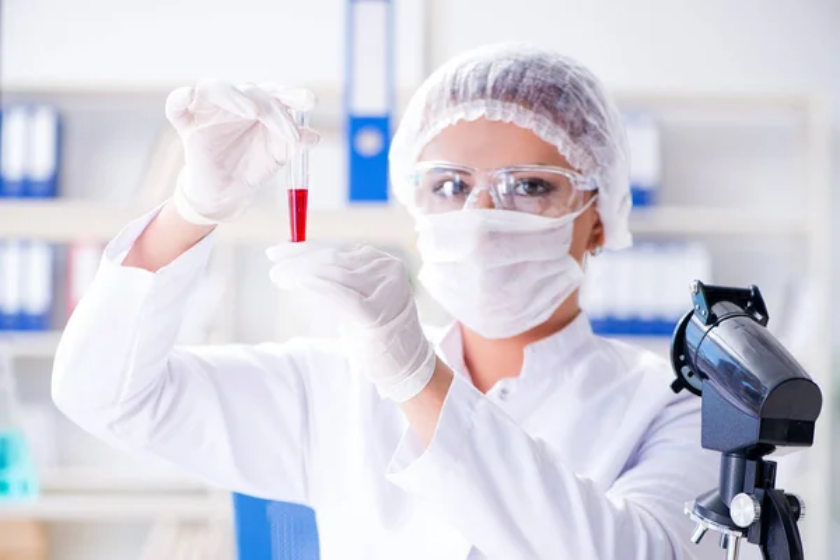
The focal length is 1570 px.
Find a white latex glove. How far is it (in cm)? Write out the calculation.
Pixel: (364, 310)
Opposite edges: (305, 242), (427, 382)
Apparent size = sqrt((427 - 305)**2 + (382 - 242)**2) = 186 px
True size ~ 15.9 cm
Depth = focal length * true size / apparent size = 1570 * 15.9 / 186 = 134.2 cm
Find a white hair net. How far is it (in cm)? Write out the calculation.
Pixel: (529, 108)
Opposite edges: (420, 88), (625, 150)
Apparent size = sqrt((625 - 420)**2 + (150 - 88)**2) = 214 px
True size ~ 23.2 cm
Depth = focal length * true size / apparent size = 1570 * 23.2 / 214 = 170.2 cm
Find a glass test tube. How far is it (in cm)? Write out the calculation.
Pixel: (298, 184)
Opposite edges: (297, 241), (300, 111)
Apparent size = sqrt((300 - 297)**2 + (241 - 111)**2) = 130 px
True size ~ 11.5 cm
Depth = focal length * true size / apparent size = 1570 * 11.5 / 130 = 138.9 cm
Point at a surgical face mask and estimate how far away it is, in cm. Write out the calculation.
Pixel: (499, 268)
Opposite edges: (423, 259), (583, 276)
Apparent size = sqrt((583 - 423)**2 + (276 - 259)**2) = 161 px
True size ~ 16.9 cm
Depth = focal length * true size / apparent size = 1570 * 16.9 / 161 = 164.8 cm
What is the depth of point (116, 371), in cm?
150.8
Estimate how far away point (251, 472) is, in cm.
163.6
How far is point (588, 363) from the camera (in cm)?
168.7
